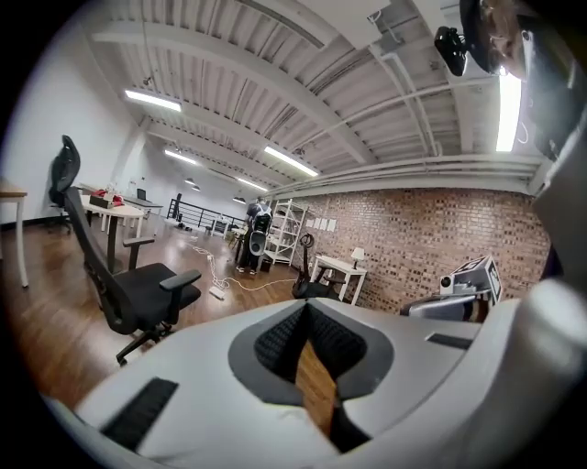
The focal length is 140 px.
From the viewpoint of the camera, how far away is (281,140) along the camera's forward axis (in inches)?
103.84

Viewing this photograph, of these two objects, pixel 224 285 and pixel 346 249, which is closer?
pixel 224 285

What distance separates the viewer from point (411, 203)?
1.903 metres

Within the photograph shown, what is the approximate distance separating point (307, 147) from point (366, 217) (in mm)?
1890

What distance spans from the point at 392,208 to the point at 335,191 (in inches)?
57.33

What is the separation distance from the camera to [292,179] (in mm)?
4771

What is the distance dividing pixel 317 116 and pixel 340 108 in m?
0.403

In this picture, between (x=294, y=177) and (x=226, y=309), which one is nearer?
(x=226, y=309)

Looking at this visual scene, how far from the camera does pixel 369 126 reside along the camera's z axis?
66.71 inches

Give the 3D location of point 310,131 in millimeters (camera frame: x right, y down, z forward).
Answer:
(106, -1742, 2164)

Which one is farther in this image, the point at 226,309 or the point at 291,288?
the point at 291,288

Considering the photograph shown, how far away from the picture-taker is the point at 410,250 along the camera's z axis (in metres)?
1.775

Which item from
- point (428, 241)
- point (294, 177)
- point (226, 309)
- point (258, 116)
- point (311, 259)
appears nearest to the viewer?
point (226, 309)

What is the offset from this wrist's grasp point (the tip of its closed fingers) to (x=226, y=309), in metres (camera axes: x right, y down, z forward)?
(-0.874, 0.839, 1.169)

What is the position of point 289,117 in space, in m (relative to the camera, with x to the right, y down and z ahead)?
(-0.253, -1.860, 1.931)

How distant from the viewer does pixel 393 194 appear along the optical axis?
2185 millimetres

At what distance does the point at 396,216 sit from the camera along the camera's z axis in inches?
81.19

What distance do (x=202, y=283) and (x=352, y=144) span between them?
3.006 m

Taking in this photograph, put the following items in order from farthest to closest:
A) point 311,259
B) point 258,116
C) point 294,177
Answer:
point 294,177 → point 311,259 → point 258,116

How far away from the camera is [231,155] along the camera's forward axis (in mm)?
3512

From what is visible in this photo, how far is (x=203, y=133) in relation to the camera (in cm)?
268.5

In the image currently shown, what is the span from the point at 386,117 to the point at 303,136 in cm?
151.9

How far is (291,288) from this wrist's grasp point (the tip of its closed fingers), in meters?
2.569

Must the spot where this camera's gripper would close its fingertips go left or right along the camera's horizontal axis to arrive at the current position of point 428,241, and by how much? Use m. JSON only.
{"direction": "right", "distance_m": 1.786}

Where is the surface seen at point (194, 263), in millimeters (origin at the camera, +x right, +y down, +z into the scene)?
(-1925, 611, 2017)

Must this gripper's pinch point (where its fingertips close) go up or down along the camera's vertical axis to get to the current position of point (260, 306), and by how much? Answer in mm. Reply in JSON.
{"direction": "down", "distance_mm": 946}

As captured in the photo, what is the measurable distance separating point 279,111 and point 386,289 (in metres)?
3.352
